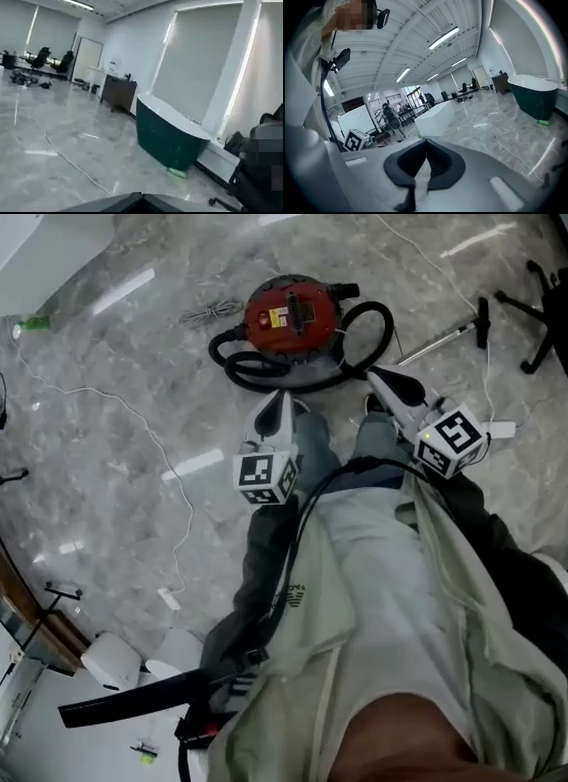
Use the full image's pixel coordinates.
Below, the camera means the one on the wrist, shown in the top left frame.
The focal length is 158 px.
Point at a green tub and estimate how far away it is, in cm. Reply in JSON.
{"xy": [174, 129], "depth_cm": 174.3}
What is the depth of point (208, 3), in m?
2.39
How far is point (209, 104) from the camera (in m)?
2.17
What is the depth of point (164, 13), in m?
3.26
